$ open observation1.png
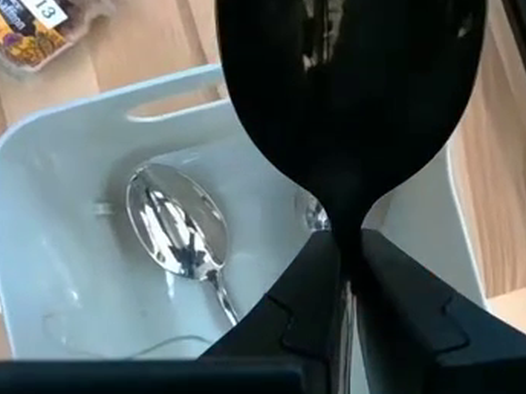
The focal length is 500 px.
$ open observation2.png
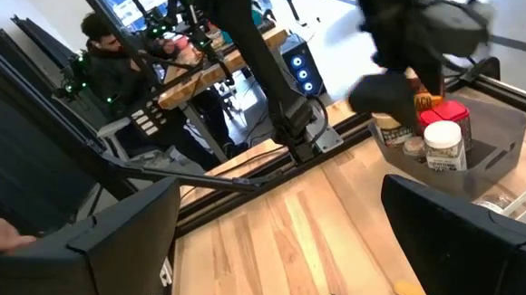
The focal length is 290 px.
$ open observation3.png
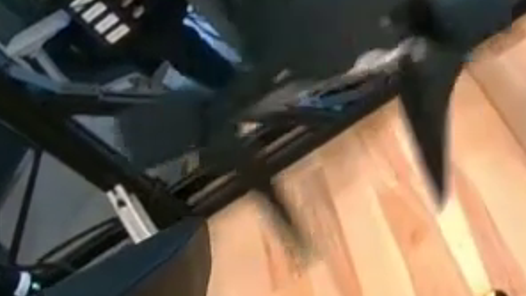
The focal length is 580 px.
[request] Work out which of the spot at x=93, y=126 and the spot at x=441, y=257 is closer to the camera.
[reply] The spot at x=441, y=257
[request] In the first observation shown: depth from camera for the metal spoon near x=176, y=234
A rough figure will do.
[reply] 20 cm
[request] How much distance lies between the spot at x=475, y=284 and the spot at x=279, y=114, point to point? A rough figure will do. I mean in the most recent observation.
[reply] 29 cm
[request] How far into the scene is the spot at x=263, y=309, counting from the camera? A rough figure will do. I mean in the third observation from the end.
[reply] 7 cm
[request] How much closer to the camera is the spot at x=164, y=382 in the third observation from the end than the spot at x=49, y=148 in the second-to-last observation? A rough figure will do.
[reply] 283 cm
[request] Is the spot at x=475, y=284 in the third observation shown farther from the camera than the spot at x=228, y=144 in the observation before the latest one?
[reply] No
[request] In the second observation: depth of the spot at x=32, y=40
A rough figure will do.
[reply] 275 cm
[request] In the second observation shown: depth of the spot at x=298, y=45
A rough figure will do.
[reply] 233 cm
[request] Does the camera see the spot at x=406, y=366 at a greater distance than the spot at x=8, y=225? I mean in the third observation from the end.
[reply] No
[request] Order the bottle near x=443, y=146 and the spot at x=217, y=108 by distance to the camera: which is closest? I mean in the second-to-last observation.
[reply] The bottle near x=443, y=146
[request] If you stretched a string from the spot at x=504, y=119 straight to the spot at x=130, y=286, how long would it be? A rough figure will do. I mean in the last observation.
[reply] 50 cm
